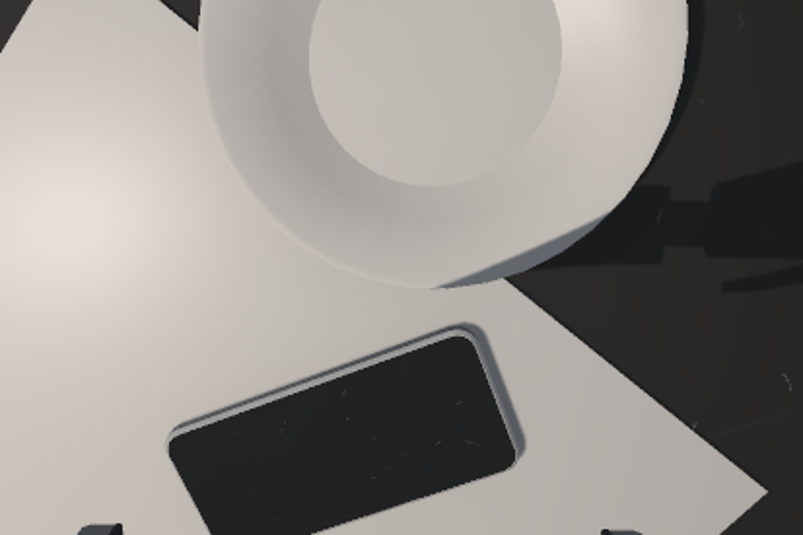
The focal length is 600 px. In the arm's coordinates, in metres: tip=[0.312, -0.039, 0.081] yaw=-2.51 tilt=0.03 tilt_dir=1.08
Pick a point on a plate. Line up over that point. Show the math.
Plate: pixel (442, 76)
Going straight down, the gripper lands at: (371, 330)
Gap right in the picture ≈ 0.026 m
Gap up in the picture ≈ 0.105 m
Picture right, in the arm's axes = (cos(yaw), sin(yaw)) = (cos(-2.51), sin(-2.51)) = (-0.807, -0.590)
Picture up, in the arm's axes = (-sin(yaw), cos(yaw)) = (0.590, -0.807)
Move = gap right × picture right + gap up × picture up = 0.026 × (-0.807, -0.590) + 0.105 × (0.590, -0.807) = (0.041, -0.100) m
Goal = tip + move = (0.312, -0.039) + (0.041, -0.100) = (0.353, -0.139) m
Length of the move = √(0.041² + (-0.100)²) = 0.108 m
Lined up to begin with (within 0.02 m)? 0.108 ≥ 0.02, so no
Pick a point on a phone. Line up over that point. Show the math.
Phone: pixel (345, 444)
Going straight down, the gripper lands at: (371, 330)
Gap right in the picture ≈ -0.011 m
Gap up in the picture ≈ -0.050 m
Picture right, in the arm's axes = (cos(yaw), sin(yaw)) = (cos(-2.51), sin(-2.51)) = (-0.807, -0.590)
Picture up, in the arm's axes = (-sin(yaw), cos(yaw)) = (0.590, -0.807)
Move = gap right × picture right + gap up × picture up = -0.011 × (-0.807, -0.590) + (-0.050) × (0.590, -0.807) = (-0.021, 0.047) m
Goal = tip + move = (0.312, -0.039) + (-0.021, 0.047) = (0.291, 0.008) m
Length of the move = √((-0.021)² + 0.047²) = 0.051 m
Lined up to begin with (within 0.02 m)? 0.051 ≥ 0.02, so no
